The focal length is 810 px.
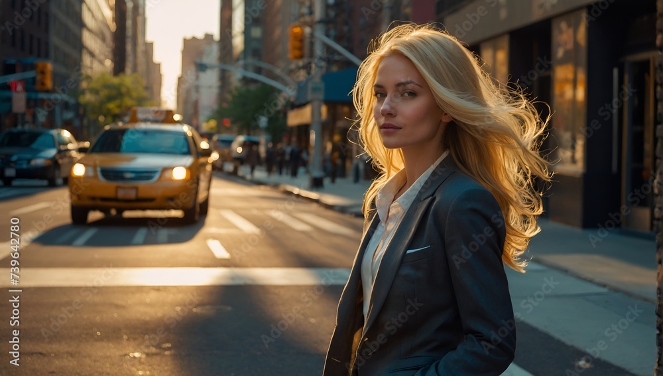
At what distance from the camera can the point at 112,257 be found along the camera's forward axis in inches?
392

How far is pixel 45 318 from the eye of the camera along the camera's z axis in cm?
646

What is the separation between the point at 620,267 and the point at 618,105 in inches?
230

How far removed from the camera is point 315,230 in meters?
14.1

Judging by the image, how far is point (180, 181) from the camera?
13641 mm

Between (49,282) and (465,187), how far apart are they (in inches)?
269

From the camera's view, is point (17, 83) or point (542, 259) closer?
point (542, 259)

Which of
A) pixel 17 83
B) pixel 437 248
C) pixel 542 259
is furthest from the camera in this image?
pixel 17 83

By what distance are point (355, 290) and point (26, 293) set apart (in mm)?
5834

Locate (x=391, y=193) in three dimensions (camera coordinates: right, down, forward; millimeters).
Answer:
(188, 18, 2543)

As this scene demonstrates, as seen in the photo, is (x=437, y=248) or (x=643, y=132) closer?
(x=437, y=248)

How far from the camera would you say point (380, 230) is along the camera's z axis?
2494 millimetres

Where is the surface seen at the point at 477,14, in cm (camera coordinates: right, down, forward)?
(355, -422, 1984)

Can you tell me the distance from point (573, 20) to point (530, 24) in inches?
66.1

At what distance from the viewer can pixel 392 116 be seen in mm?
2307

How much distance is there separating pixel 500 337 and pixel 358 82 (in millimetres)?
1238

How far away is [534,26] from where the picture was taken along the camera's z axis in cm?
1723

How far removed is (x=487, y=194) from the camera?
2.10m

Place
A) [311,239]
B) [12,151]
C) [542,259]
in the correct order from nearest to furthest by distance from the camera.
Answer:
[542,259] → [311,239] → [12,151]

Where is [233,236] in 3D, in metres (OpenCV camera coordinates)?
(-1.54, 0.75, 12.72)

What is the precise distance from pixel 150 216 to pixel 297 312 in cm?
940

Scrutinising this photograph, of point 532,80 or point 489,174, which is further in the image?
point 532,80

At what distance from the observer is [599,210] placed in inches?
594
